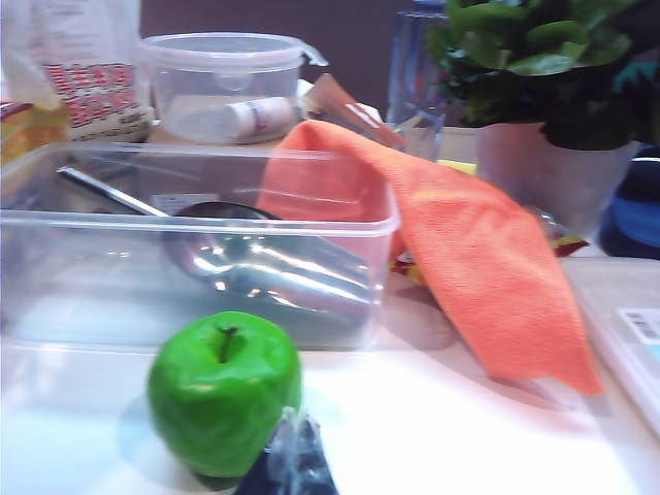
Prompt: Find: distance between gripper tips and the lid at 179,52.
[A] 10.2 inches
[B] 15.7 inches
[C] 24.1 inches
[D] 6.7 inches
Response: [B]

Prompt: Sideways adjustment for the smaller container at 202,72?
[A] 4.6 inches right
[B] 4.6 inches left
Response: [B]

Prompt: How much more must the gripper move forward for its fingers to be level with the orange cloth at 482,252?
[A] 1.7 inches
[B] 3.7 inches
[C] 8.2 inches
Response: [C]

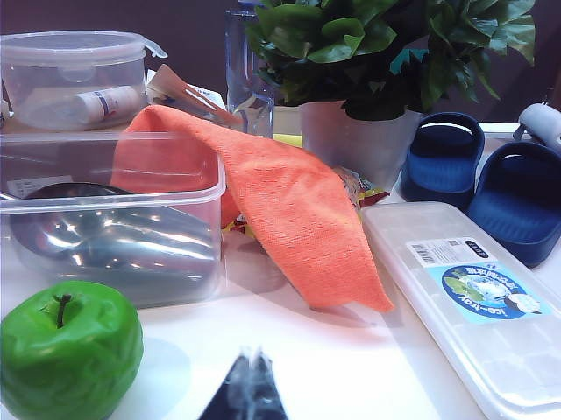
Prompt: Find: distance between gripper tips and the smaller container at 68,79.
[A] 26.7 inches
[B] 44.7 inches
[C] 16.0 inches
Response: [C]

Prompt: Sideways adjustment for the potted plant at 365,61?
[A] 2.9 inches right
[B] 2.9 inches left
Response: [A]

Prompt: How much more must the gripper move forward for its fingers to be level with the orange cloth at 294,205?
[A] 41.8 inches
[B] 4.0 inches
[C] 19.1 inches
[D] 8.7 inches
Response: [D]

